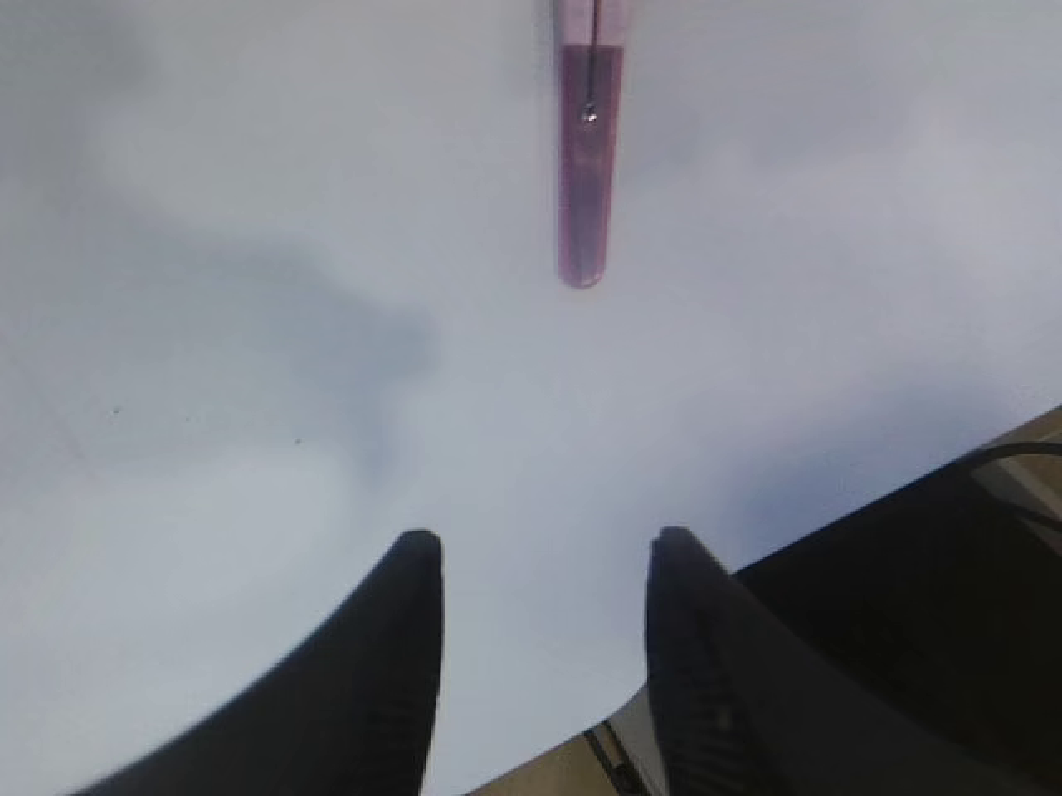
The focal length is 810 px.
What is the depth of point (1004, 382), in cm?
27.5
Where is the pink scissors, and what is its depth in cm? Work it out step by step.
Pixel: (591, 29)
Endpoints: (560, 143), (614, 143)
Size in pixels = 614 − 560 = 54 px
Real size ≈ 1.6 cm
Distance from the camera = focal length × real size / size in pixels = 810 × 1.6 / 54 = 24.0 cm
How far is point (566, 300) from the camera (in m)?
0.25
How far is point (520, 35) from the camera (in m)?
0.24
